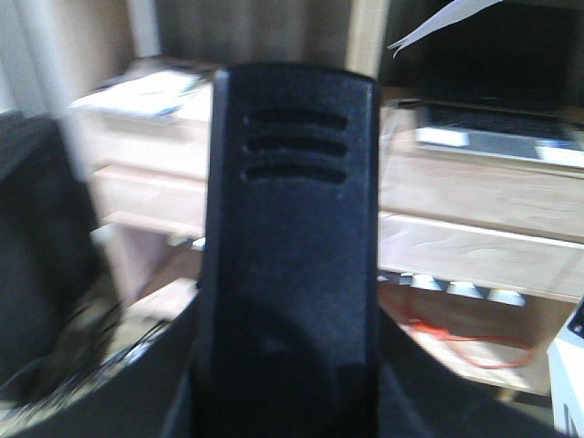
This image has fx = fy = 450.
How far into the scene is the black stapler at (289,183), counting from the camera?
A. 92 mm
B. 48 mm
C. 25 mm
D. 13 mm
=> A.
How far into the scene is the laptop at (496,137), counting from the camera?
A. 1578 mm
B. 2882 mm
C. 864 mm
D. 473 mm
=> C.
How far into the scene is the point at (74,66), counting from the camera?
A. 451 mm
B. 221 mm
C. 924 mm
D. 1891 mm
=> C.
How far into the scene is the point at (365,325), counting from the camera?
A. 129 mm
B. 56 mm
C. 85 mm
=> C.
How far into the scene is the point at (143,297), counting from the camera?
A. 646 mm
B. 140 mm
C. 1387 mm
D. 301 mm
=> C.
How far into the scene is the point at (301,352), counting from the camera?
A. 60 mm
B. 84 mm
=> B.
